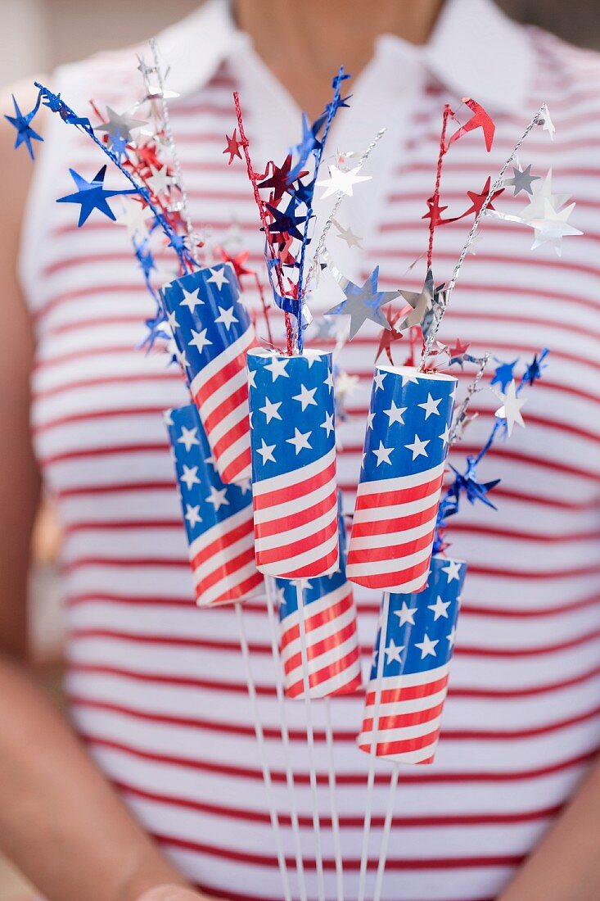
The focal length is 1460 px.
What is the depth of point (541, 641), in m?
0.805
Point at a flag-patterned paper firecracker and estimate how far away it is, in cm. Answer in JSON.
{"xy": [400, 479], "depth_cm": 58.1}
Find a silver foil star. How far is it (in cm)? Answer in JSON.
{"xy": [364, 303], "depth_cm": 55.2}
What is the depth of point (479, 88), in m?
0.861
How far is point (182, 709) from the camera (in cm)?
82.1
